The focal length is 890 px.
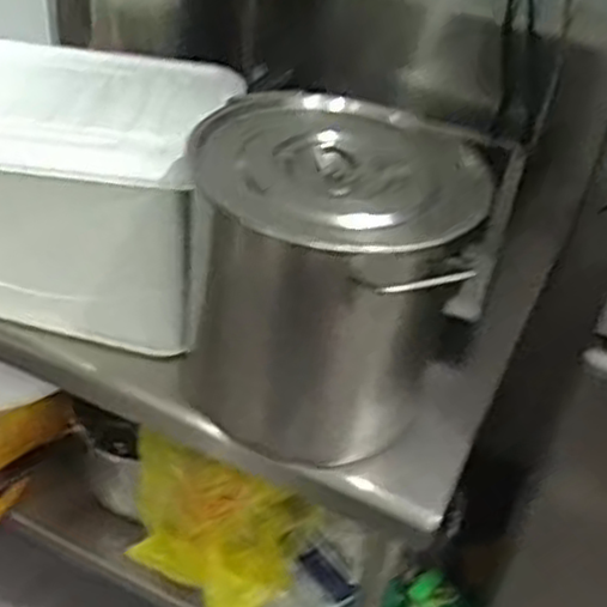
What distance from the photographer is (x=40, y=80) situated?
1.107 metres

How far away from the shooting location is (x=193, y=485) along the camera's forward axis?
1.243 m

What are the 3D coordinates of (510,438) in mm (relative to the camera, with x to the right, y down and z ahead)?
(251, 165, 1090)

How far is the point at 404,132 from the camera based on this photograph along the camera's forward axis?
943 millimetres

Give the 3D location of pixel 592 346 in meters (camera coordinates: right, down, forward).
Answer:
(0.273, 0.042, 0.859)

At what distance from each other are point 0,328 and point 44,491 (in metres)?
0.396

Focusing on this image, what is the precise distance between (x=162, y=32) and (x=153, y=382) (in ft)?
1.835

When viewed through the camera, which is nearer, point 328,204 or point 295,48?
point 328,204

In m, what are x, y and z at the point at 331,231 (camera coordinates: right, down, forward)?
(0.026, -0.068, 0.853)

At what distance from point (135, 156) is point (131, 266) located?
134mm

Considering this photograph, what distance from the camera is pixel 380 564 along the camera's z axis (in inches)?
43.10

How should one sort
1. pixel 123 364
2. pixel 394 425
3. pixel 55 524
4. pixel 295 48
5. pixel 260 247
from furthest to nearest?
pixel 295 48, pixel 55 524, pixel 123 364, pixel 394 425, pixel 260 247

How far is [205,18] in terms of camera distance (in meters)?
1.331

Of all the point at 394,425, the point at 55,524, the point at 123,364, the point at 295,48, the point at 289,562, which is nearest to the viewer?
the point at 394,425

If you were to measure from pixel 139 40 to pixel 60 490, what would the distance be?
2.329 ft

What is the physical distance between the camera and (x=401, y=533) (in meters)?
0.968

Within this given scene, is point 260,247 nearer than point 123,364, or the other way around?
point 260,247

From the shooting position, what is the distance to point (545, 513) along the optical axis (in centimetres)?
103.5

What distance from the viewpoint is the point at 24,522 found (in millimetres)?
1409

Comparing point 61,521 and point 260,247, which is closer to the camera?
point 260,247

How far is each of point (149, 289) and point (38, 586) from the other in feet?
2.187

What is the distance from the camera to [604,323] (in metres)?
0.846

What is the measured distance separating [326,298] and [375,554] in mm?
417
